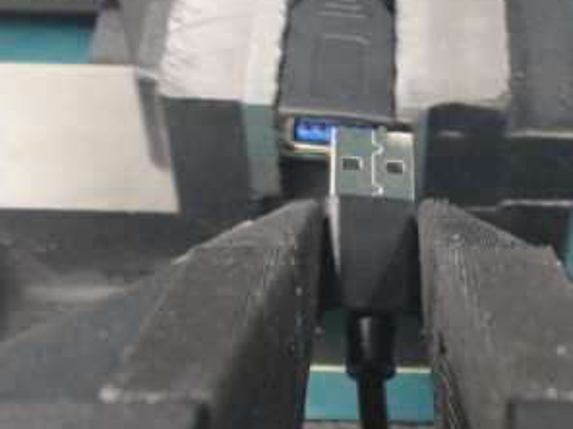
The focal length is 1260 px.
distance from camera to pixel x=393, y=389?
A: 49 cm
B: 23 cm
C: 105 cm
B: 23 cm
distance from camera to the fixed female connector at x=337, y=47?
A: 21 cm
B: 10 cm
A: 21 cm
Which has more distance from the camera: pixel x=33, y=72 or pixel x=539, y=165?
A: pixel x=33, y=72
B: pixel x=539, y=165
A: pixel x=33, y=72
